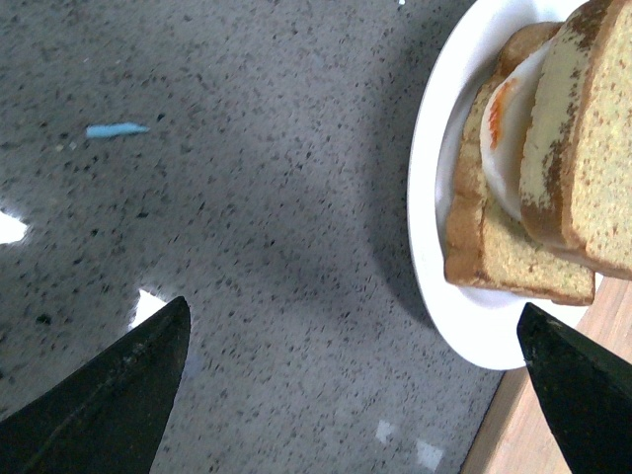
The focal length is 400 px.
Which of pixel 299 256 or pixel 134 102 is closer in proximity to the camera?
pixel 134 102

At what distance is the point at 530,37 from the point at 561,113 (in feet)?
0.19

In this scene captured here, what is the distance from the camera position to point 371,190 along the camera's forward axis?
177mm

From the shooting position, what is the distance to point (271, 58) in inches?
5.70

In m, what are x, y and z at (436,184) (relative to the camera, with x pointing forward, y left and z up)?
(0.176, -0.054, 0.026)

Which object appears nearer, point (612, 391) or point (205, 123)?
point (612, 391)

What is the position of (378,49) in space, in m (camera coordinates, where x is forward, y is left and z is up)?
(0.171, -0.027, 0.084)

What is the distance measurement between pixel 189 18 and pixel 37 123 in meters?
0.06

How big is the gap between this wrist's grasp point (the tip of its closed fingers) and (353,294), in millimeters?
78

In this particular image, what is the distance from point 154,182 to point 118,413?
0.259 ft

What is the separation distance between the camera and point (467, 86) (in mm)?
170

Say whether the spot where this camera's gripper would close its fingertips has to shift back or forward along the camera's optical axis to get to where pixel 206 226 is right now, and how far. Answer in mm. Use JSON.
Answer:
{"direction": "forward", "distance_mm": 37}

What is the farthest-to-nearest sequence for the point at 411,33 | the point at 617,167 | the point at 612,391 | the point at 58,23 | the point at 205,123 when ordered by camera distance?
the point at 411,33 → the point at 617,167 → the point at 205,123 → the point at 58,23 → the point at 612,391

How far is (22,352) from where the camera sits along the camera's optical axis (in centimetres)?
11.3

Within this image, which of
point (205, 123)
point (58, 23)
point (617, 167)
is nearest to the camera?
point (58, 23)

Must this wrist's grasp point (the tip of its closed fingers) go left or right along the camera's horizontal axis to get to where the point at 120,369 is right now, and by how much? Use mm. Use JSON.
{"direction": "left", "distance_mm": 46}

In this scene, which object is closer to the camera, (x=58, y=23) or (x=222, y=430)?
(x=58, y=23)

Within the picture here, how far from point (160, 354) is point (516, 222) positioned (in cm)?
17.0

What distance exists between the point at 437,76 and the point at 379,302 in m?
0.10

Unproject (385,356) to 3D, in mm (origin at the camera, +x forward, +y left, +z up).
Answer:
(197, -35, -57)

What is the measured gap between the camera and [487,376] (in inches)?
9.82

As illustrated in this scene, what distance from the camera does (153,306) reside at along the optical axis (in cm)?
13.3

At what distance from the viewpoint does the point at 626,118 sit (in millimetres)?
151

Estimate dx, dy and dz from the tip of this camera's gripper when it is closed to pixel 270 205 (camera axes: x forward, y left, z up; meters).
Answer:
(0.049, 0.028, 0.033)

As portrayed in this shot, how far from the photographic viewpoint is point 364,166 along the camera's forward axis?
0.568 feet

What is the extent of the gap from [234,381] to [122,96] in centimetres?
10.8

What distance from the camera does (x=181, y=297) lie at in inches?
3.88
